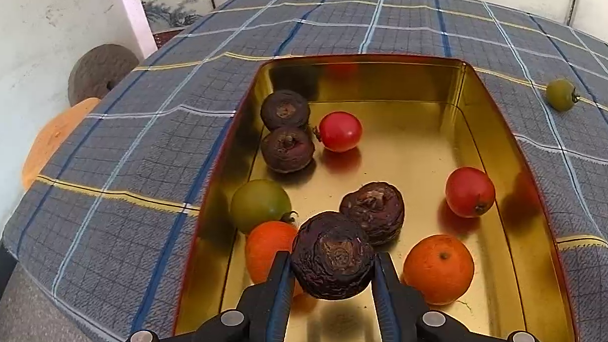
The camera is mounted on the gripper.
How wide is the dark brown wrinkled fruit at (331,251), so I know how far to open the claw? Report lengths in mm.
It's about 31 millimeters across.

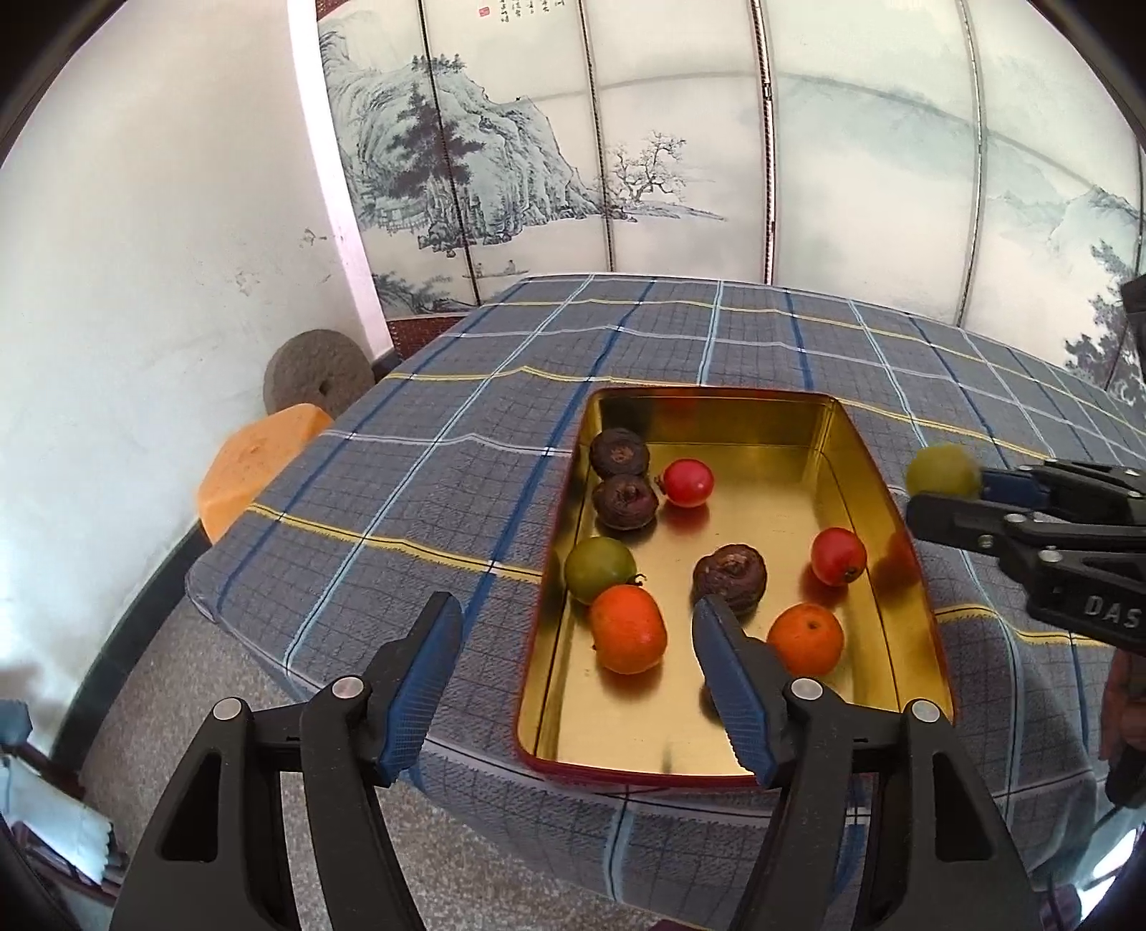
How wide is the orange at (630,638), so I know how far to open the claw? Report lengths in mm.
It's about 31 millimeters across.

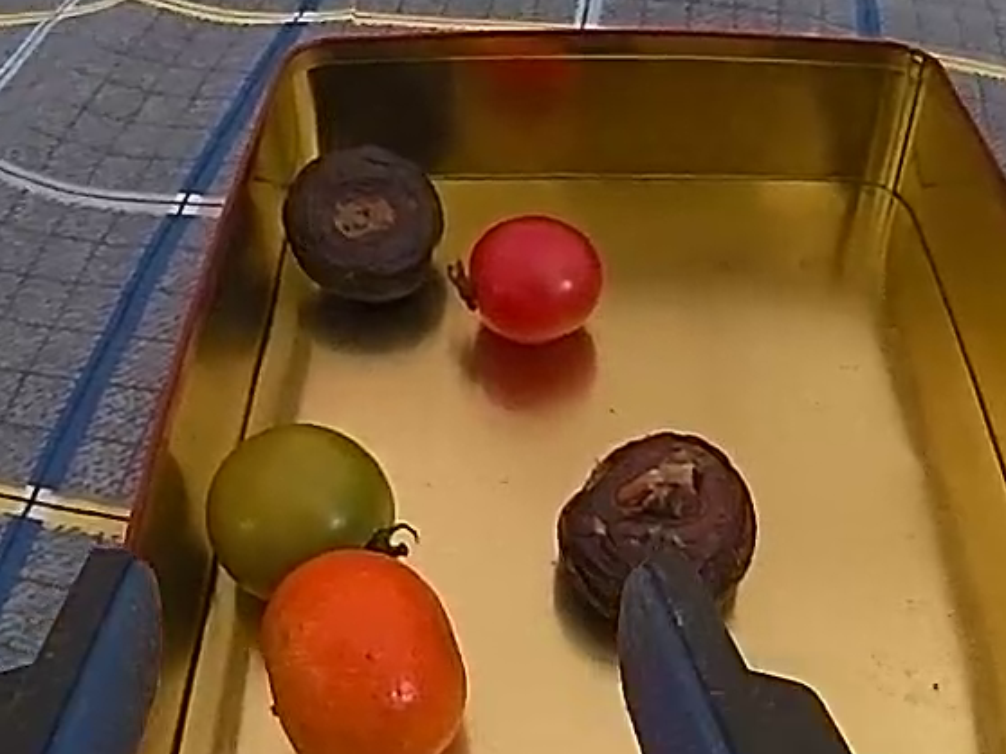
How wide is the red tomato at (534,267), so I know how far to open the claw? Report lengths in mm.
It's about 31 millimeters across.

